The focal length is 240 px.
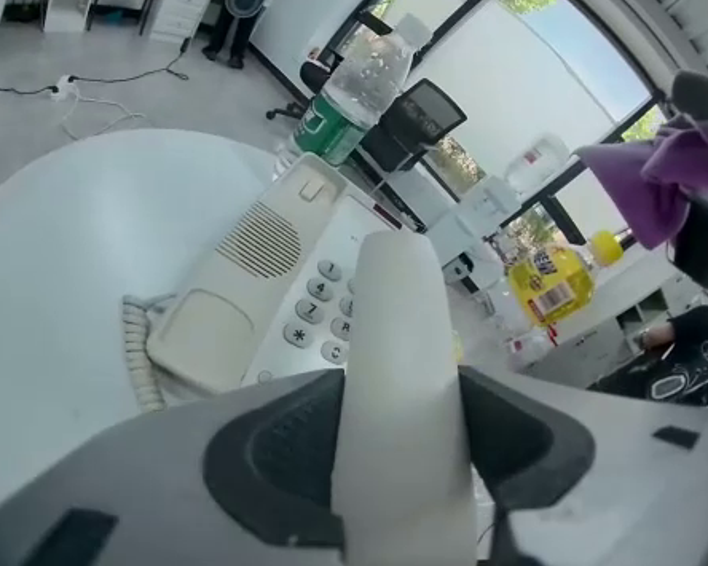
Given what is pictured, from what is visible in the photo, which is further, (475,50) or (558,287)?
(475,50)

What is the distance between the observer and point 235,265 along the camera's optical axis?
156 millimetres

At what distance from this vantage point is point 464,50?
1391mm

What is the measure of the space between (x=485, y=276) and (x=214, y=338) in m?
2.219

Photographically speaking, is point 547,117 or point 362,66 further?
point 547,117

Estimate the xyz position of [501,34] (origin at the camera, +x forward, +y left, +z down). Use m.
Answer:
(1.163, -1.199, -2.161)

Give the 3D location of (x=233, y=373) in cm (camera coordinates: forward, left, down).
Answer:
(13.8, 7.2, 5.5)

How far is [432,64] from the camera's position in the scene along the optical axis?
1.588 m

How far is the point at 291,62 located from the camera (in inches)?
74.98

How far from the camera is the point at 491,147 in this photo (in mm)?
1710

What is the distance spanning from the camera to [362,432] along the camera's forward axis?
8.3cm

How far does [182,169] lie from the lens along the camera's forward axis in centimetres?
20.6

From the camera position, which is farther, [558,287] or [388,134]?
[388,134]

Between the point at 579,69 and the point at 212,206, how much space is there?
107.77 inches

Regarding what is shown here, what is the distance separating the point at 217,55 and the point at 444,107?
7.020 feet

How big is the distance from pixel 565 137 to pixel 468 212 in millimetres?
1225

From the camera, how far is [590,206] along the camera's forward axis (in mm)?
1446

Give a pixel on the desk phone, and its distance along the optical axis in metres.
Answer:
(303, 303), 0.172 metres
